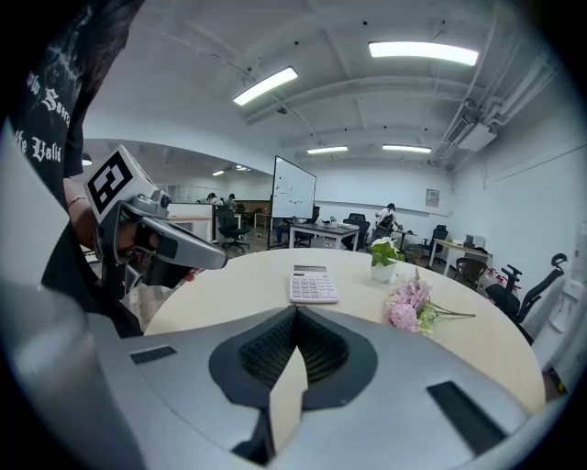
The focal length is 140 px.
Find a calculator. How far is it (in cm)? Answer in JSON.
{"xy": [310, 283], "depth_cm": 36.1}
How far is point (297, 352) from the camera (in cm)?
17.8
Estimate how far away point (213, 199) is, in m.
4.808
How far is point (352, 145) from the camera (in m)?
3.905
